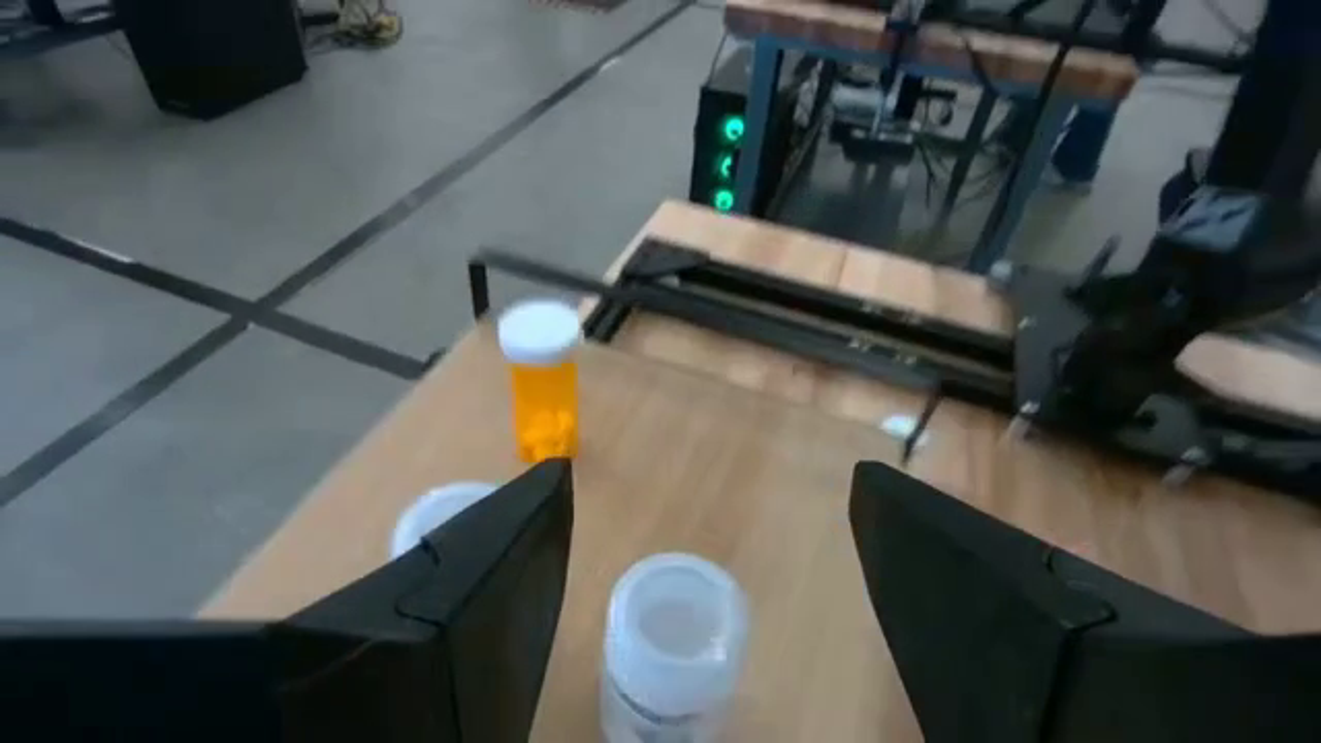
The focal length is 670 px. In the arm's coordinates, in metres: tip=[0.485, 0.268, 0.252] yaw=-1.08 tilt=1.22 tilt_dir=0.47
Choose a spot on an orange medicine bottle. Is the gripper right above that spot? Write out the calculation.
Orange medicine bottle: pixel (539, 329)
Going straight down, the gripper lands at: (696, 678)
Offset right in the image: about -0.050 m
Offset up in the image: about 0.114 m
Image right, in the arm's axes = (cos(yaw), sin(yaw)) = (cos(-1.08), sin(-1.08)) = (0.471, -0.882)
Image up, in the arm's axes = (-sin(yaw), cos(yaw)) = (0.882, 0.471)
Move = offset right * image right + offset up * image up = -0.050 * (0.471, -0.882) + 0.114 * (0.882, 0.471) = (0.077, 0.098) m
New position = tip + move = (0.485, 0.268) + (0.077, 0.098) = (0.562, 0.366) m
Distance to move = sqrt(0.077^2 + 0.098^2) = 0.125 m
Lined up (within 0.02 m)? 0.125 >= 0.02, so no
